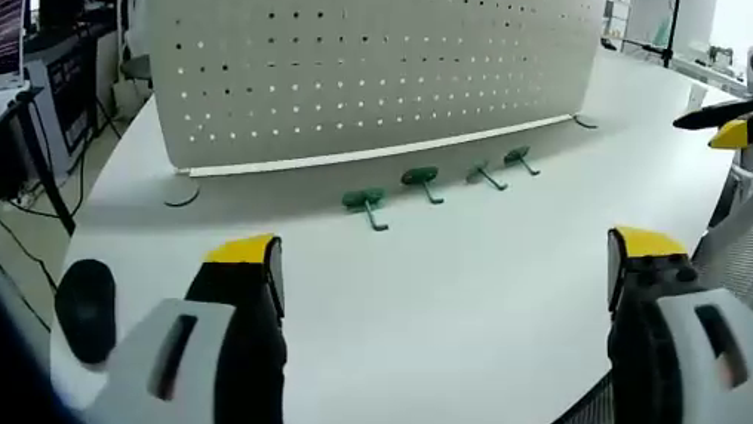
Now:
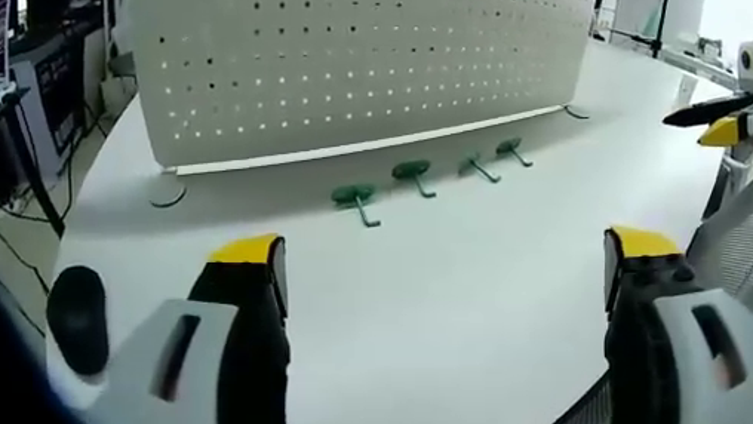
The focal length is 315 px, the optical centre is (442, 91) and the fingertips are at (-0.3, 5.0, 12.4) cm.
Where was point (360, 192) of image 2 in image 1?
[369, 197]
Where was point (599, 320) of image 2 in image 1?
[603, 323]
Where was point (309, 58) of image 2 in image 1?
[321, 66]
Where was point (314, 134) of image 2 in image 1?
[326, 140]
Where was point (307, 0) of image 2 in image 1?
[320, 10]
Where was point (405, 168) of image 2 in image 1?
[414, 174]
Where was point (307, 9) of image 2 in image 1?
[320, 19]
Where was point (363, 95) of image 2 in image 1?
[374, 103]
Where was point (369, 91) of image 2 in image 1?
[380, 99]
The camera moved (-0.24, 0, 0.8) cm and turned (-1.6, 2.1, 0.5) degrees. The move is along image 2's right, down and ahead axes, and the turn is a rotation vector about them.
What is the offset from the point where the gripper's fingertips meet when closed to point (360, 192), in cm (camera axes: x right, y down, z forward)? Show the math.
In image 1: (369, 197)
Lens distortion: small
Corrected for the turn = (369, 197) rotated by (1.6, -2.1, -0.5) degrees = (358, 189)
Disparity in y = 189 − 192 = -3 px, too small to triangulate
Depth by eye ≈ 29.4 cm
Right of the camera ≈ -8.2 cm
Down from the camera ≈ 10.1 cm
Offset = (right, down, depth) − fingertips = (-8.2, 10.1, 29.4) − (-0.3, 5.0, 12.4) = (-7.9, 5.1, 17.0) cm
Between the fingers? no
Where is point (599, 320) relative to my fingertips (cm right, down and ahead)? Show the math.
In image 1: (603, 323)
Lens distortion: too large to triangulate
Depth by eye ≈ 17.9 cm
Right of the camera ≈ 12.7 cm
Down from the camera ≈ 18.5 cm
Offset = (right, down, depth) − fingertips = (12.7, 18.5, 17.9) − (-0.3, 5.0, 12.4) = (13.0, 13.5, 5.5) cm
Between the fingers? no
